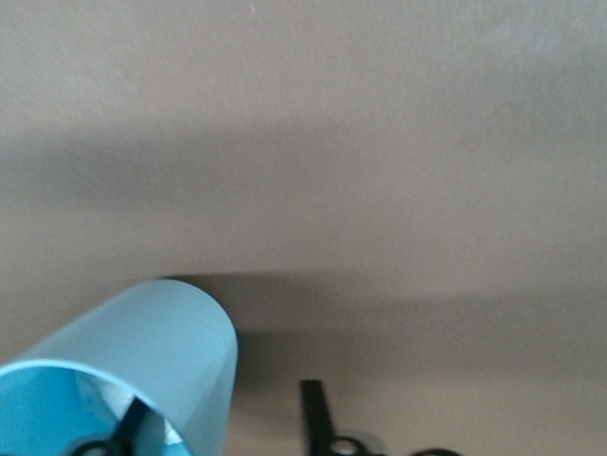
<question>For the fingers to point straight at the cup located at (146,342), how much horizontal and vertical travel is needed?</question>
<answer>1.0 in to the left and 1.0 in up</answer>
